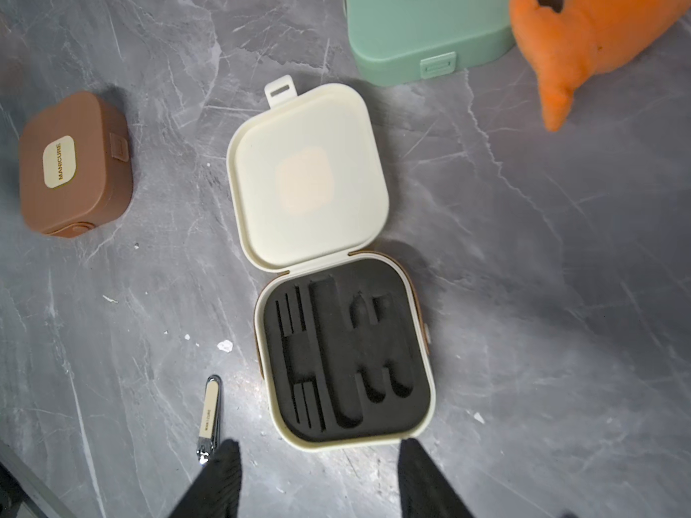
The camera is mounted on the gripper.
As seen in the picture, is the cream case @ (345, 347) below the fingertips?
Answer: no
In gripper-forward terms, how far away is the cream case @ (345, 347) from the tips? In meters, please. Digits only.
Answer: 0.113
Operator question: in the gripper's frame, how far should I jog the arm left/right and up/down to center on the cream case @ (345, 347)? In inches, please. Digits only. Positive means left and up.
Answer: -1.1, -2.1
